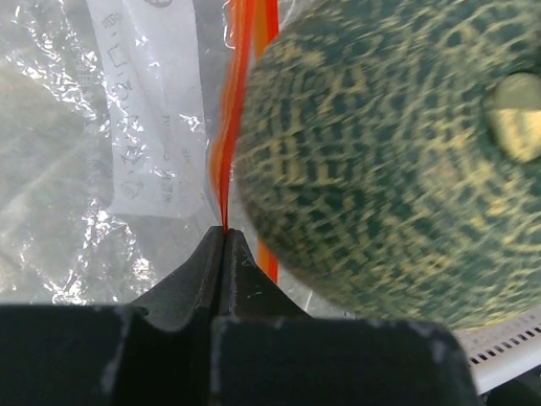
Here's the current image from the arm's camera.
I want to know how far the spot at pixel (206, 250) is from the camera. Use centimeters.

11.8 cm

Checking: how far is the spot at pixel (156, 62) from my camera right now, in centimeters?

29.2 cm

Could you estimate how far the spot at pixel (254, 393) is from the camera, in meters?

0.030 m

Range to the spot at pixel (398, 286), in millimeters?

112 mm

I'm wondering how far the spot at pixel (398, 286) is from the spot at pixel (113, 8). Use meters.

0.267 m

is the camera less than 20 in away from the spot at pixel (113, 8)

yes

